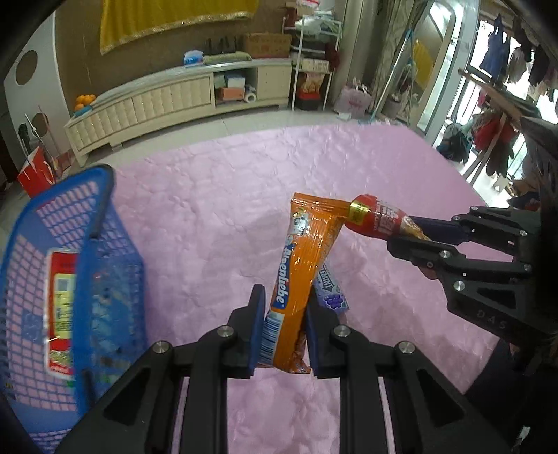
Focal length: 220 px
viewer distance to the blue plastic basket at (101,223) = 103 mm
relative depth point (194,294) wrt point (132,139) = -922 mm
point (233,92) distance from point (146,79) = 627 mm
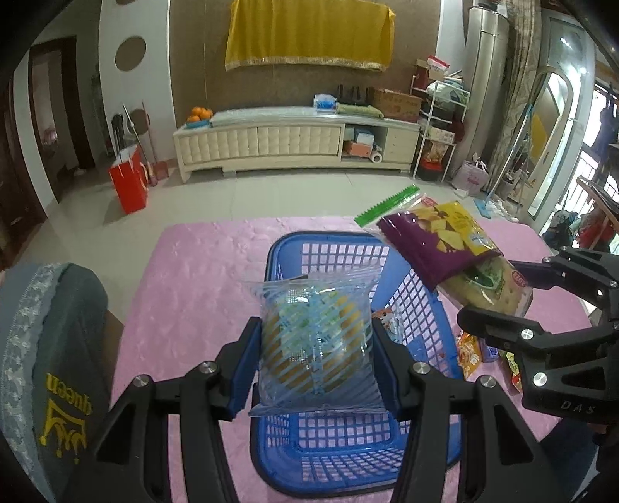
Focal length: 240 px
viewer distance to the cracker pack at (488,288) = 115 mm
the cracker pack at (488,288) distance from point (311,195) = 1282 mm
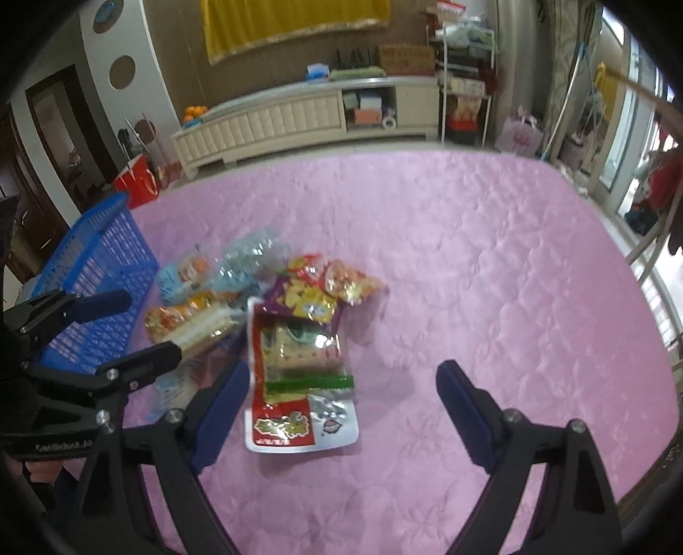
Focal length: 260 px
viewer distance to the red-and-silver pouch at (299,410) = 183 mm
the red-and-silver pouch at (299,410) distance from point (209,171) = 1780 mm
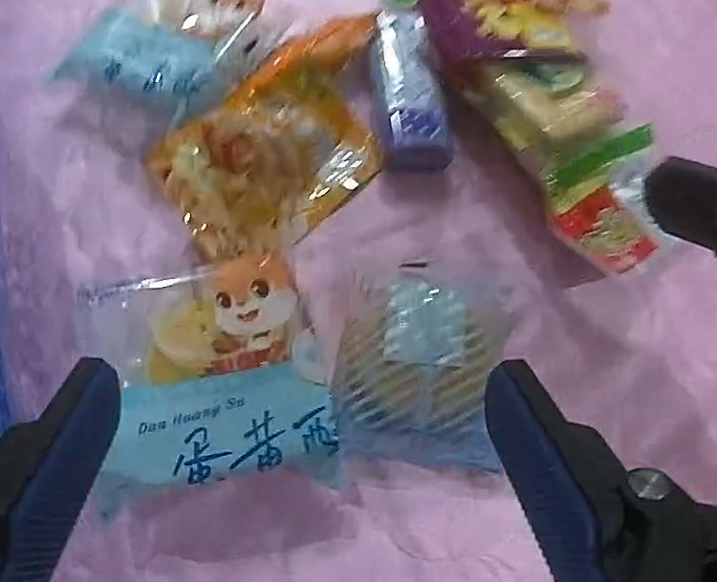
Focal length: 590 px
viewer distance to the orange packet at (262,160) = 209 mm
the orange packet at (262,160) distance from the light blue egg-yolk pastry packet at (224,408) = 97 mm
